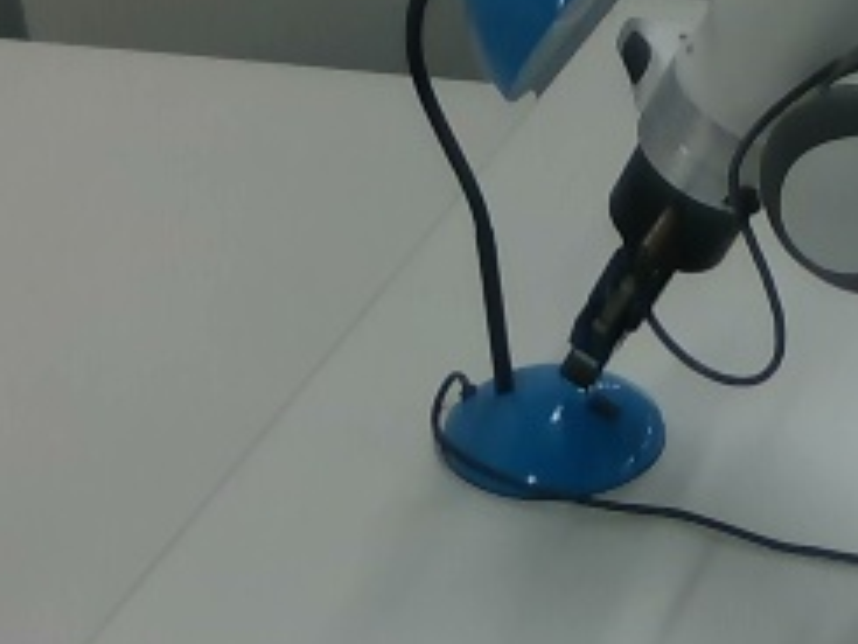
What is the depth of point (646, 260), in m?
1.17
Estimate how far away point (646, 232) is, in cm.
116.0
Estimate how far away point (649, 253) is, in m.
1.17
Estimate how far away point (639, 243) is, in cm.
116.6
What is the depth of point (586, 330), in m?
1.19
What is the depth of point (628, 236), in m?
1.17
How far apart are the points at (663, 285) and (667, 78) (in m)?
0.13
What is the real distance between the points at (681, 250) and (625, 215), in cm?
3.6
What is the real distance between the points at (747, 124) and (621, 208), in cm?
10.4
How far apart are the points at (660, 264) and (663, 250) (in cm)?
0.9
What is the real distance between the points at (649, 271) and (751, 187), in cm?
8.2
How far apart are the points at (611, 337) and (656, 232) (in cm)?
6.4
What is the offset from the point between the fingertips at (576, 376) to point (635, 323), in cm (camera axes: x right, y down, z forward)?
3.2, -2.4, -6.5
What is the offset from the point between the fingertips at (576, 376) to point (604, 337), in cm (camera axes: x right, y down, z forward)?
1.2, -1.2, -10.4
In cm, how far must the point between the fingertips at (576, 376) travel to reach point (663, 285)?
10.8
